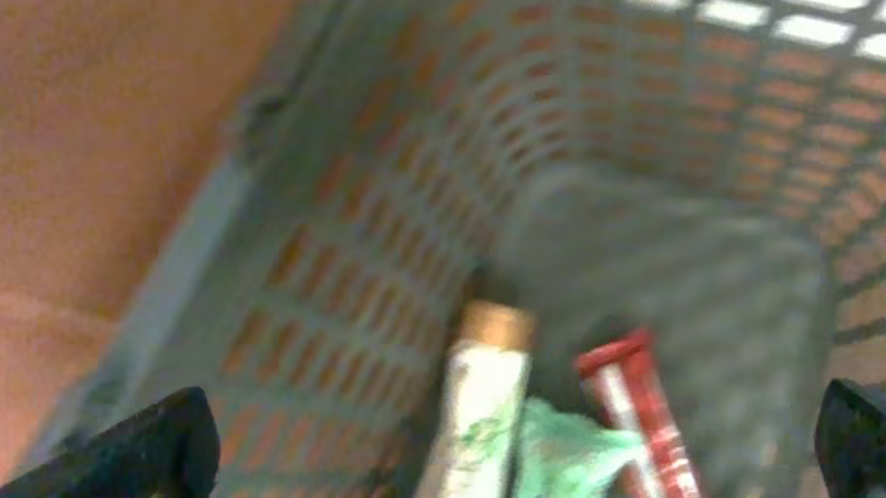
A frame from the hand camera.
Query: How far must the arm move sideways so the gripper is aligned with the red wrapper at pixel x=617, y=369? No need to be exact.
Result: 0.06 meters right
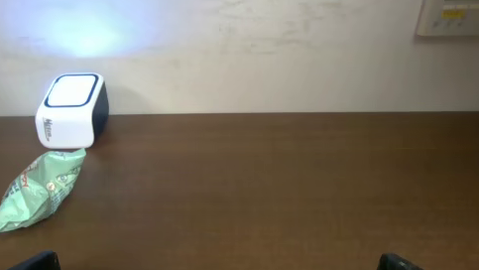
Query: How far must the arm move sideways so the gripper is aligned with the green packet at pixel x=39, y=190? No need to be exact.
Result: 0.20 meters left
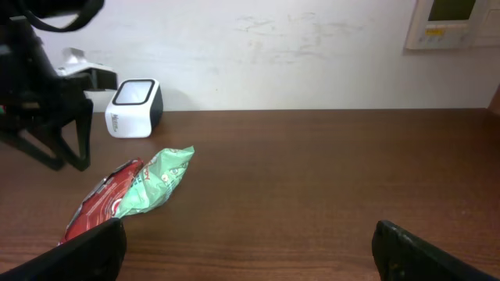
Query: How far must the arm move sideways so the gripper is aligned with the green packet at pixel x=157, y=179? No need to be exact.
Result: 0.11 meters left
